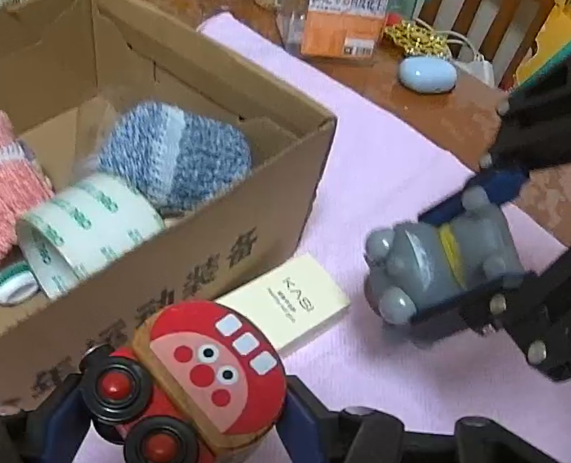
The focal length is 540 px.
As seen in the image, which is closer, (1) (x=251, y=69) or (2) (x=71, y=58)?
(1) (x=251, y=69)

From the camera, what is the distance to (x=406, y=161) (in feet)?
1.377

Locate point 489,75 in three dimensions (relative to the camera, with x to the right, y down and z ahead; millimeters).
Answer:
(405, -301, 962)

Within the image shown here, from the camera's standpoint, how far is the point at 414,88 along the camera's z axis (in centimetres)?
49.3

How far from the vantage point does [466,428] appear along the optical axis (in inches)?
4.01

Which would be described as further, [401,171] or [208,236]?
[401,171]

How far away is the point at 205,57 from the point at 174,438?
22.9 centimetres

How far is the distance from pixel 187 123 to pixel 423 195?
202 mm

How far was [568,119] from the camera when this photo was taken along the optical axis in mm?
198

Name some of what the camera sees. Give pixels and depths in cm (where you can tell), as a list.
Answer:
- cardboard box (305,134)
- red toy train (190,387): 13.6 cm

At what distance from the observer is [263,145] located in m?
0.302

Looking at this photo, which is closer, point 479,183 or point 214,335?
point 214,335

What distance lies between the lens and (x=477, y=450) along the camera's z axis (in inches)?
3.58

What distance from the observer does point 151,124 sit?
0.844 ft

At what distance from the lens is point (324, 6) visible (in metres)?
0.450

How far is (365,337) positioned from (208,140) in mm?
142

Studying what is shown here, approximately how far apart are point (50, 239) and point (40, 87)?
7.76 inches

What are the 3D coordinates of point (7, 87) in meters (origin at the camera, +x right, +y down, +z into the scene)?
(-0.192, -0.105, 0.333)
